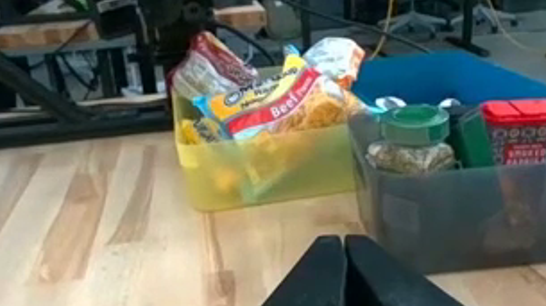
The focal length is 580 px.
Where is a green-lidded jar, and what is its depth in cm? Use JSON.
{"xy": [410, 151], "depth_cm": 38.0}
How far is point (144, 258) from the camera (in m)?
0.456
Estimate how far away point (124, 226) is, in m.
0.510
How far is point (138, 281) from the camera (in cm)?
42.7
